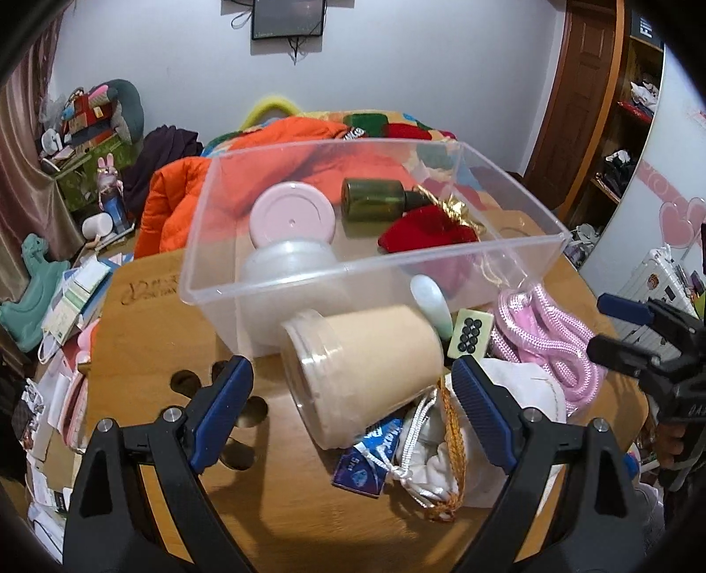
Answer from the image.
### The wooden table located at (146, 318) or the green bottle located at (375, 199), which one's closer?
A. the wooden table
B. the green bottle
A.

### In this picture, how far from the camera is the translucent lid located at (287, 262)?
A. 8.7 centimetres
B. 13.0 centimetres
B.

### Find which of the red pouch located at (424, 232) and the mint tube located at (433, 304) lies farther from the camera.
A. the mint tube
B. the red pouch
B.

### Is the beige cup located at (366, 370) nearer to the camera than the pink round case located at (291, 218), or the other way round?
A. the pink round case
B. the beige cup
B.

